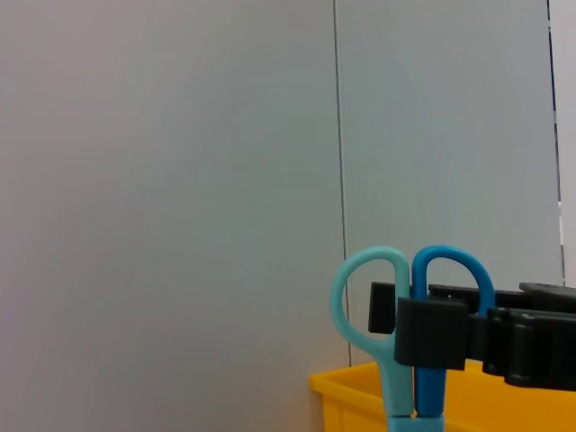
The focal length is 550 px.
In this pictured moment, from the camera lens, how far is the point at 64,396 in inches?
13.57

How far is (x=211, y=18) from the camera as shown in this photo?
42.3 centimetres

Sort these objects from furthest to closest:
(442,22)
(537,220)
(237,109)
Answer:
1. (537,220)
2. (442,22)
3. (237,109)

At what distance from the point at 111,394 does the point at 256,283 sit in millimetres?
134

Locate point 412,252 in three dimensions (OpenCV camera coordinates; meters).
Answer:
(0.132, 0.035, 0.554)

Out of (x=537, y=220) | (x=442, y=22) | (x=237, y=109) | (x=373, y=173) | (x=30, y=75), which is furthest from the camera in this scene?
(x=537, y=220)

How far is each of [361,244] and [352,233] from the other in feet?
0.050

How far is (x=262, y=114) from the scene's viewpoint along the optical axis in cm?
44.8

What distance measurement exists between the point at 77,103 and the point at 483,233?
463 millimetres

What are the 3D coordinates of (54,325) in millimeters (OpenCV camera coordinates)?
(-141, 67, 344)

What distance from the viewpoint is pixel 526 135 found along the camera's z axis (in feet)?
2.286

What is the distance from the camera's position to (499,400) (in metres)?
0.464

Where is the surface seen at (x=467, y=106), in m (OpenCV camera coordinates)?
(0.210, -0.126, 0.622)

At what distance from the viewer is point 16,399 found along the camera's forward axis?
1.078 ft

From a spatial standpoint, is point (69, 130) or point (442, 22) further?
point (442, 22)

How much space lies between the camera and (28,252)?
33.7cm

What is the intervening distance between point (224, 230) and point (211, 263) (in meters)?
0.027

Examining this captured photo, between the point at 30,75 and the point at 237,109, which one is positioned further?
the point at 237,109

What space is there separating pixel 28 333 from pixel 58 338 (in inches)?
0.73

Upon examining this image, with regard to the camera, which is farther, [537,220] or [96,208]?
[537,220]

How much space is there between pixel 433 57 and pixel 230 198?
30.2 cm

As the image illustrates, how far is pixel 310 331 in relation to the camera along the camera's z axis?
1.534 ft

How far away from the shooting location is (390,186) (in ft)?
1.764
